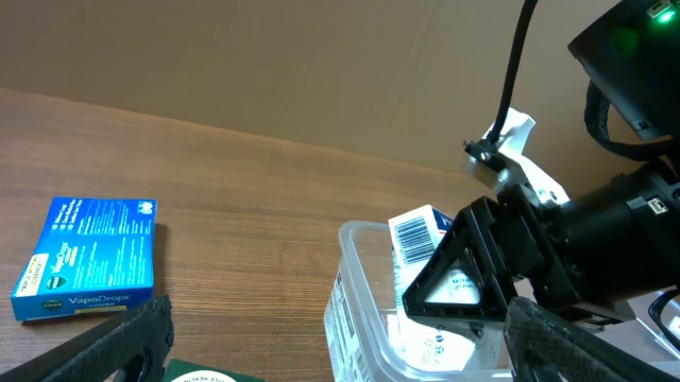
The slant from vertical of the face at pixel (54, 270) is 84 deg.
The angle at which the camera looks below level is 29 deg.
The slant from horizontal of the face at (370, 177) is 0 deg.
